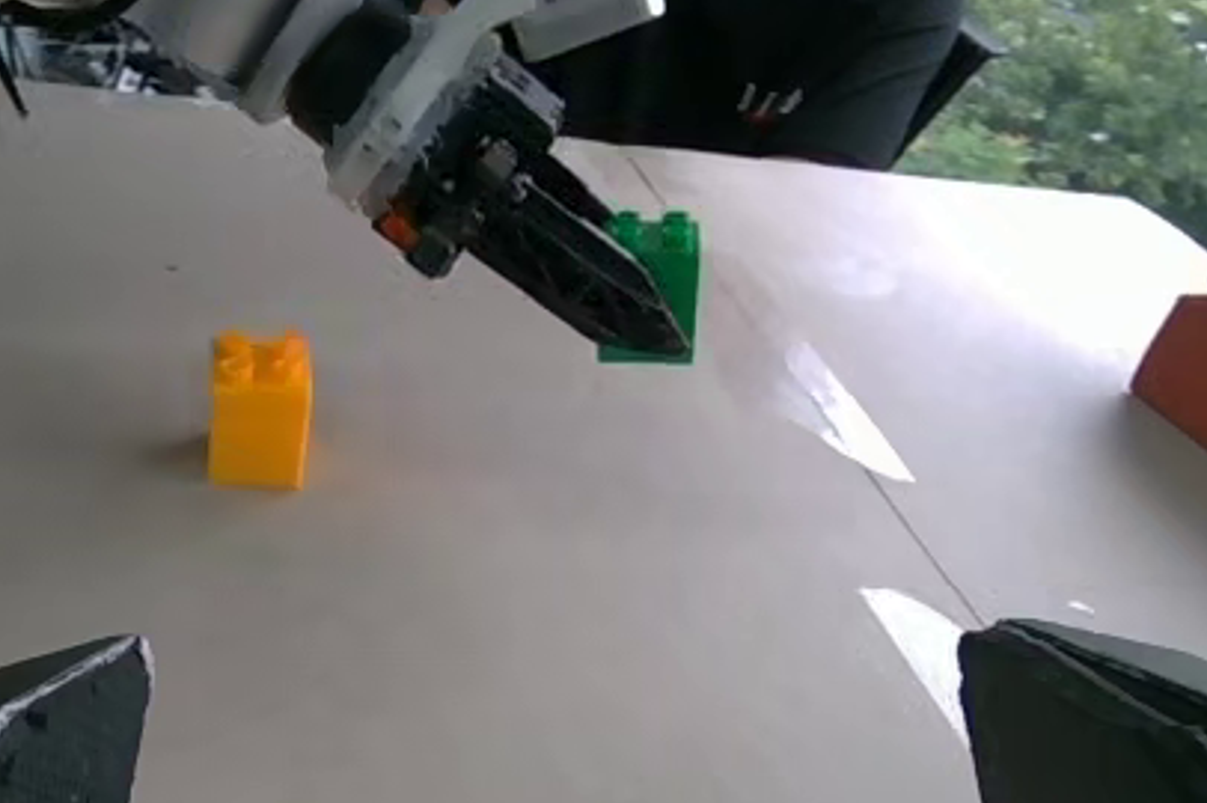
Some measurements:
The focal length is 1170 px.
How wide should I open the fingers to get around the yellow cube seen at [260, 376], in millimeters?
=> I'd estimate 31 mm.
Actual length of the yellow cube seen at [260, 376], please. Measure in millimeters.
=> 48 mm.
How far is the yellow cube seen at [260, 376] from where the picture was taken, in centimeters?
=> Approximately 37 cm.
